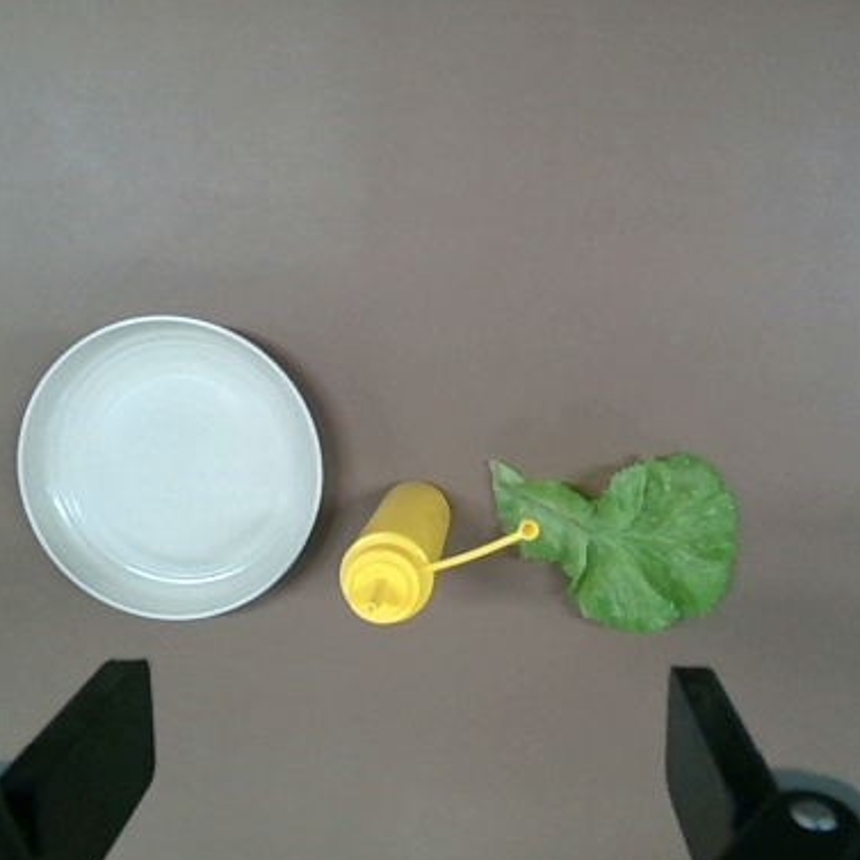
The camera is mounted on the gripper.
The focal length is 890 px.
If the hand keeps moving straight where it points, how far until the fingertips are level with the leaf seen at [644, 550]? (Unit: meters)
0.395 m.

is the leaf seen at [644, 550] more right than the gripper fingers
Yep.

